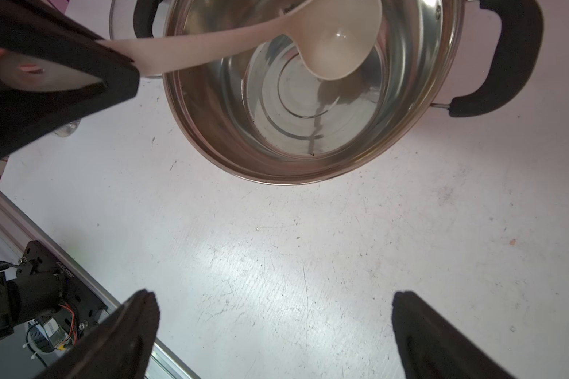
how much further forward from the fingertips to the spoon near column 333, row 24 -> The fingertips would draw even with the spoon near column 333, row 24 after a forward move of 22.5 centimetres.
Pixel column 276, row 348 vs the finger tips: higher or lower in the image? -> Pixel column 276, row 348 is lower in the image.
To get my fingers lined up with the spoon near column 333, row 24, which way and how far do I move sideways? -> Laterally, the spoon near column 333, row 24 lies away from the gripper tips by 5.4 centimetres to the right.
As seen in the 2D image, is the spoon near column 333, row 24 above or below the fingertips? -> The spoon near column 333, row 24 appears above the fingertips in the 2D image.
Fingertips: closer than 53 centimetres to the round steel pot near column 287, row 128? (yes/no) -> yes
